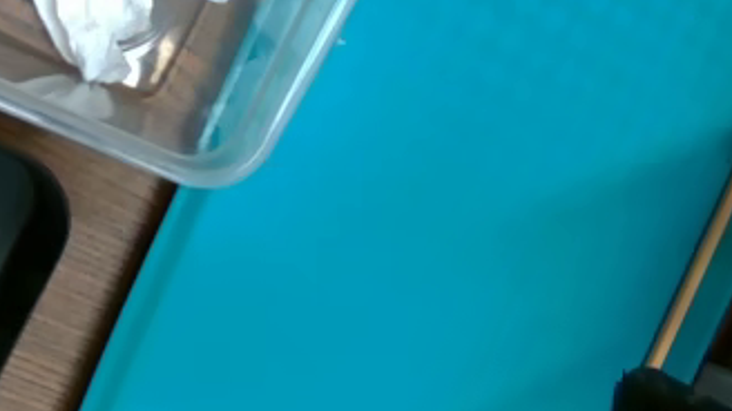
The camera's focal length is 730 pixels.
Operator: Measure how far the teal tray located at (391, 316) is from the gripper's fingertips.
1. 251 mm 2. 483 mm
Robot: 1
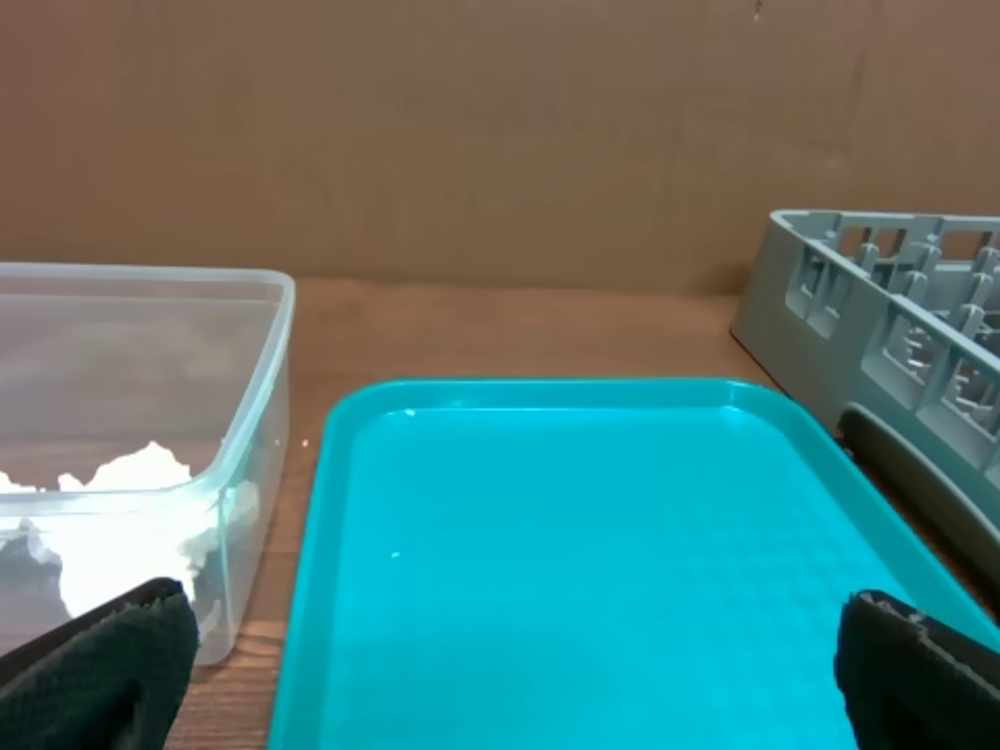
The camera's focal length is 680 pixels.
Operator: Measure how far the grey plastic grid rack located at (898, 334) is from the gripper's fingertips.
1. 196 mm 2. 376 mm
Robot: 2
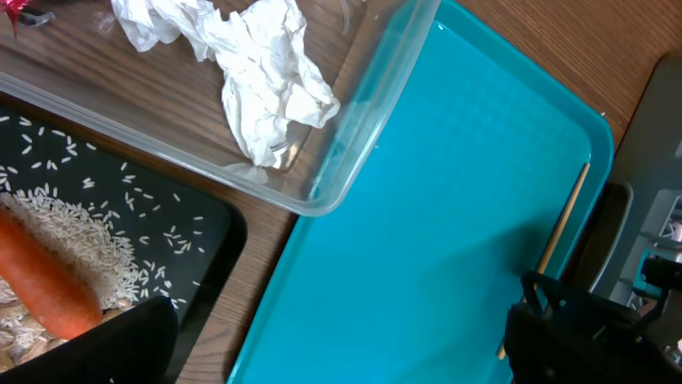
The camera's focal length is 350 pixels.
Operator: Measure how far the teal tray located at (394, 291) is from the gripper's fingertips.
1. 253 mm 2. 516 mm 3. 2141 mm 4. 1051 mm
Robot: 1
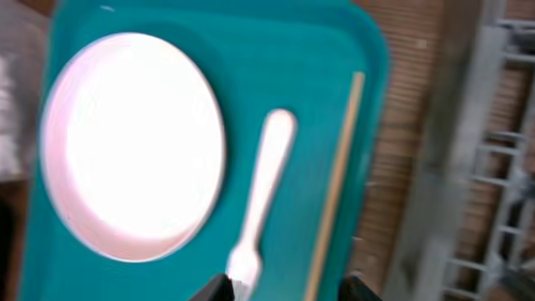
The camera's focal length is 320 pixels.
Operator: Measure how far the thin tan chopstick is from the gripper's fingertips.
1. 139 mm 2. 275 mm
Robot: 1
